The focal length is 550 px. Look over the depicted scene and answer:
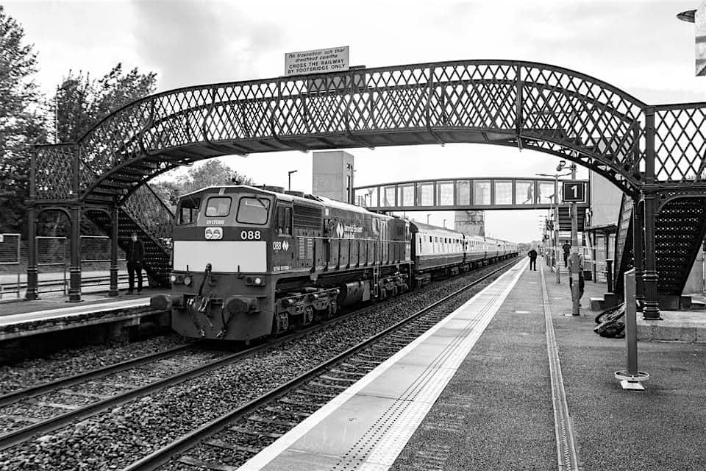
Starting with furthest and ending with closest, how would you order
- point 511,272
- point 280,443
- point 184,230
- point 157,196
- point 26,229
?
point 511,272 > point 26,229 > point 157,196 > point 184,230 > point 280,443

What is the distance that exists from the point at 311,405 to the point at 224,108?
41.3 ft

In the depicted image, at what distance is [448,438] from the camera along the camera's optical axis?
6.21 m

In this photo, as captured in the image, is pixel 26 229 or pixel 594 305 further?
pixel 26 229

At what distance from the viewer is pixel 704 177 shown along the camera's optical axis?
13125mm

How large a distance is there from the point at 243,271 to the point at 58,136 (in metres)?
34.1

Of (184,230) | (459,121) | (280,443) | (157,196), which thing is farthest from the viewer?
(157,196)

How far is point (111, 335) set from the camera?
12648 millimetres

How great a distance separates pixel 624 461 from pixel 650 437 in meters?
0.92

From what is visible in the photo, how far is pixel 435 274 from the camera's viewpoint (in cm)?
3394

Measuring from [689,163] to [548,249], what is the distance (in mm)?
51128

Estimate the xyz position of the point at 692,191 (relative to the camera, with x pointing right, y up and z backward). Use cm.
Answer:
(783, 101, -1270)

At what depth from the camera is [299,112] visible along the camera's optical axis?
17484 millimetres

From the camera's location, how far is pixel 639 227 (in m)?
13.9

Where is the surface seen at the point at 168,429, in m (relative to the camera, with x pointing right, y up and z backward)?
(-2.29, -2.40, -6.82)

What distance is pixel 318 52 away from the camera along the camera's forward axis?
18.6m

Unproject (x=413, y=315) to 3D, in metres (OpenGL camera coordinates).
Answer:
(1.85, -2.44, -16.81)

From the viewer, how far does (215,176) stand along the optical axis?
6919 cm

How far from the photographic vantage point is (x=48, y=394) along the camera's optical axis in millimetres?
8484

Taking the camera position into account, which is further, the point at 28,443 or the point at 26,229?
the point at 26,229

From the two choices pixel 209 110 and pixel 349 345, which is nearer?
pixel 349 345

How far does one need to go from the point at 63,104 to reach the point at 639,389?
42.3 meters

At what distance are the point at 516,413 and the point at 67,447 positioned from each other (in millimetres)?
5423
